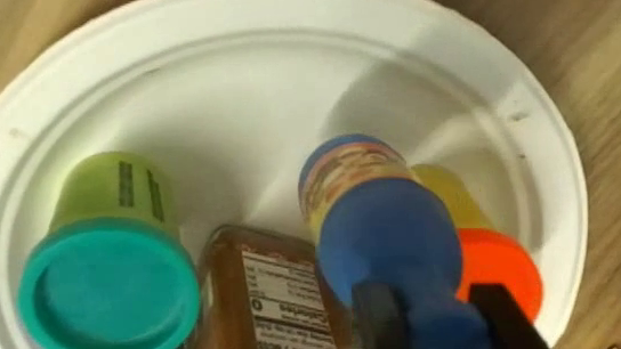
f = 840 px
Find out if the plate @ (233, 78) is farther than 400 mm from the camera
no
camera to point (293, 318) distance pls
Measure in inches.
That's 10.0 in.
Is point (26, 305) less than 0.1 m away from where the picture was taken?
no
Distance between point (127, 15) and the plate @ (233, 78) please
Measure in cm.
Close to 4.3 cm.
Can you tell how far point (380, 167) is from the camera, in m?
It's roughly 0.213 m from the lens.
